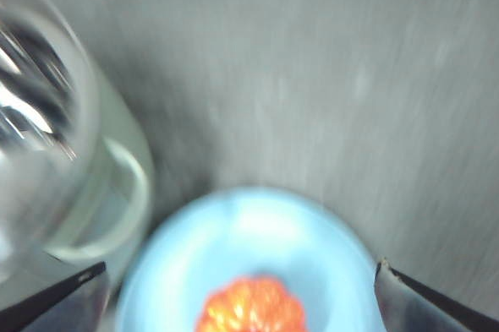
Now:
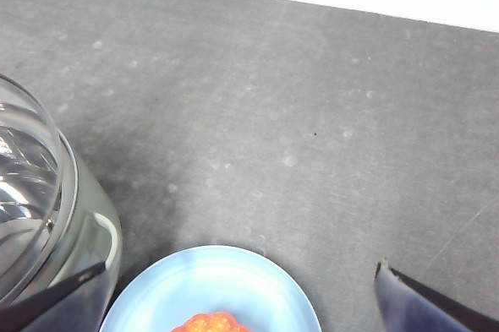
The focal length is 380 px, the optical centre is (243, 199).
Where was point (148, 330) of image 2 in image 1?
[182, 286]
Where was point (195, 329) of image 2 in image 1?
[238, 300]
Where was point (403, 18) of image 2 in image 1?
out of view
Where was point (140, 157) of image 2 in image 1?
[178, 78]
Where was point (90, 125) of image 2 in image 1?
[121, 35]
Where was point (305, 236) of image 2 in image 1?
[376, 189]
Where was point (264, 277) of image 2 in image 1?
[321, 237]
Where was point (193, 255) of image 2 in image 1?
[237, 204]
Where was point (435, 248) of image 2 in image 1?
out of view
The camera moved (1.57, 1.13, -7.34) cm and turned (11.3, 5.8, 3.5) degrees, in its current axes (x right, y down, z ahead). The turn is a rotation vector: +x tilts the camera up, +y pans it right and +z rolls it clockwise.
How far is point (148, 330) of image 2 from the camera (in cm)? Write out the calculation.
Same point in image 1: (182, 286)
Lens distortion: small
Corrected for the turn = (182, 286) rotated by (-11.3, -5.8, -3.5) degrees = (144, 378)
Disparity in y = 378 - 330 = 48 px
Pixels from centre = 378 - 199 = 179 px
Depth = (focal length * move down - pixels from centre * move ahead) / disparity = (380 * 1.13 - 179 * (-7.34)) / 48 = (429.4 - (-1313.86)) / 48 = 1743.26 / 48 = 36.3 cm
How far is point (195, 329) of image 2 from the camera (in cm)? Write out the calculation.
Same point in image 1: (238, 300)
Lens distortion: small
Corrected for the turn = (238, 300) rotated by (-11.3, -5.8, -3.5) degrees = (206, 388)
Disparity in y = 388 - 329 = 59 px
Pixels from centre = 388 - 199 = 189 px
Depth = (focal length * move down - pixels from centre * move ahead) / disparity = (380 * 1.13 - 189 * (-7.34)) / 59 = (429.4 - (-1387.26)) / 59 = 1816.66 / 59 = 30.8 cm
